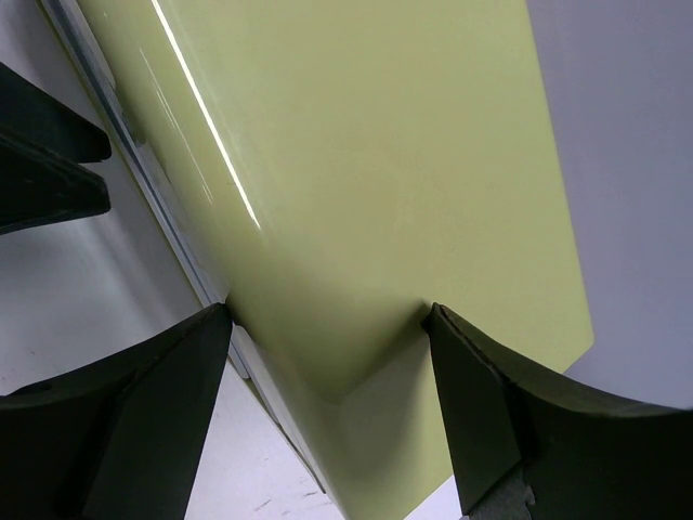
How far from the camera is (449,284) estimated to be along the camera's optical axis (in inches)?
5.95

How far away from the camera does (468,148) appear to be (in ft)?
0.481

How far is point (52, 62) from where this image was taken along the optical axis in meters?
0.253

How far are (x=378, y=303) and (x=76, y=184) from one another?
0.116 m

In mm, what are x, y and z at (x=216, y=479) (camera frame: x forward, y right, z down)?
(339, -105, 171)

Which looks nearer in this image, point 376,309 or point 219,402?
point 376,309

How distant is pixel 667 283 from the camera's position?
0.356 metres

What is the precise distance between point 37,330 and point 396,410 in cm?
24.6

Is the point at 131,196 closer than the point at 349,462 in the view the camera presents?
No

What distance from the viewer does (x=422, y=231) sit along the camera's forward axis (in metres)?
0.142

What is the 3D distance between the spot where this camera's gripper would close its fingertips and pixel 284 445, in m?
0.259

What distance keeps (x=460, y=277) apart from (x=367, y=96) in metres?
0.070

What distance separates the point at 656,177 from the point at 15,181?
398 millimetres

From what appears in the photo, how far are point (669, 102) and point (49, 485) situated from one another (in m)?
0.387

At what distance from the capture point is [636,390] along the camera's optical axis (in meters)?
0.435

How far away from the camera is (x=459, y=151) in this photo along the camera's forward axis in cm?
14.5

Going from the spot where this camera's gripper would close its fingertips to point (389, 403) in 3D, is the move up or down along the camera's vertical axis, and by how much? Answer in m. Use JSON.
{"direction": "down", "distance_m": 0.031}

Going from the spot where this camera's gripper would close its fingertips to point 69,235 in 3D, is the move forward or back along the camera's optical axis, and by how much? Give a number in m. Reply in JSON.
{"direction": "forward", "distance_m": 0.120}

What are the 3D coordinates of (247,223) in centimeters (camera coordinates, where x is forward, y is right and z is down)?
(11.5, -2.7, -1.2)

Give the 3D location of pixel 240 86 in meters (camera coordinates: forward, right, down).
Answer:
(0.108, -0.027, -0.046)

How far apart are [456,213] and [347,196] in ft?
0.143

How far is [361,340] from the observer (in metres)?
0.136

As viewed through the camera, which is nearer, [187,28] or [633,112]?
[187,28]

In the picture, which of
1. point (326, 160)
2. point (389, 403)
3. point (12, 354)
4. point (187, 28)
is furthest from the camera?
point (12, 354)

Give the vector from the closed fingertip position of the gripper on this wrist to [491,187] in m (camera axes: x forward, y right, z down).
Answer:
(0.005, 0.059, -0.045)

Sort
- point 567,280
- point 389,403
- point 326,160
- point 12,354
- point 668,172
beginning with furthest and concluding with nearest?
point 668,172
point 12,354
point 567,280
point 389,403
point 326,160

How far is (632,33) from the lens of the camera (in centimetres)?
29.4
